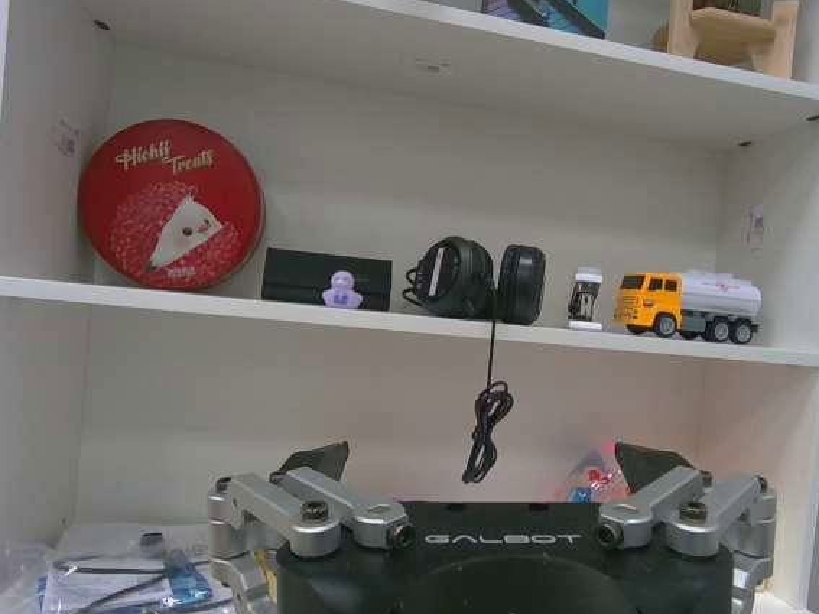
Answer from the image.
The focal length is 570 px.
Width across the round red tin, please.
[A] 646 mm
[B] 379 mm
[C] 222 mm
[C]
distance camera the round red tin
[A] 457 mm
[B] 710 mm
[B]
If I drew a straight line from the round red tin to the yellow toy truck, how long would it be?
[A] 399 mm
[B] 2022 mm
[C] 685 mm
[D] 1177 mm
[C]
